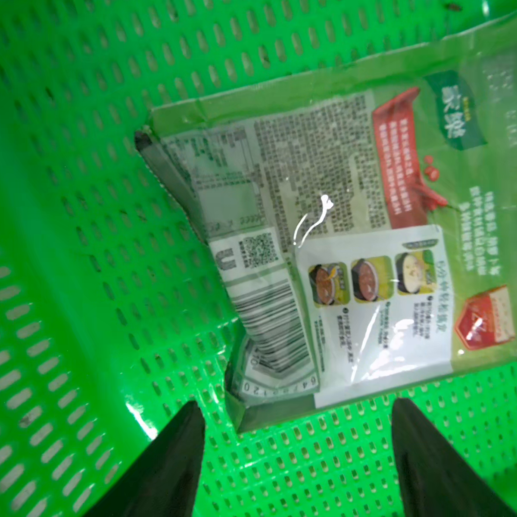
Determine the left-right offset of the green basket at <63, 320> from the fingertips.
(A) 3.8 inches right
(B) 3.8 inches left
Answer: (B)
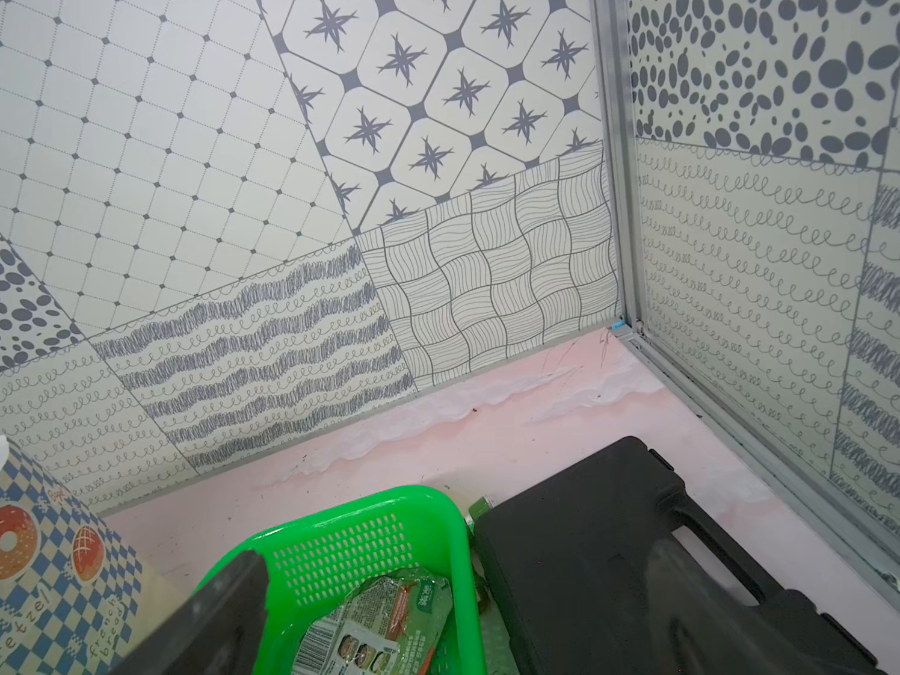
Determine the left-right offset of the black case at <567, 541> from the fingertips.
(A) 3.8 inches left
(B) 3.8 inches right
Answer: (B)
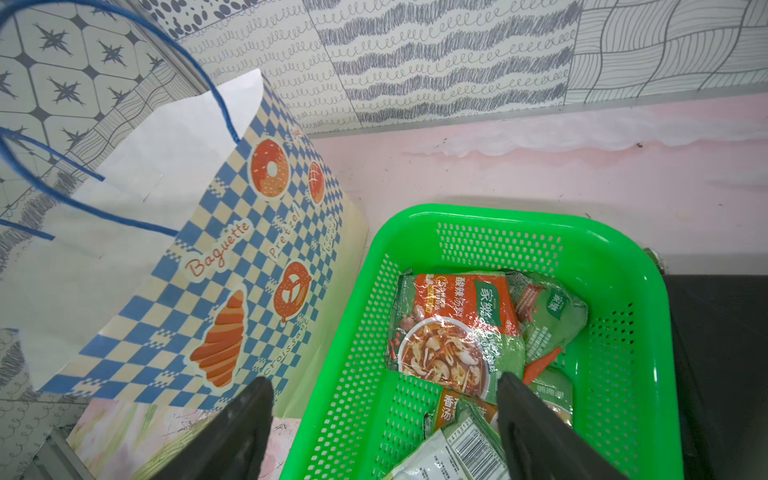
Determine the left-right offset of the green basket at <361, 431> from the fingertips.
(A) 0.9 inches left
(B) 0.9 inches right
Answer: (A)
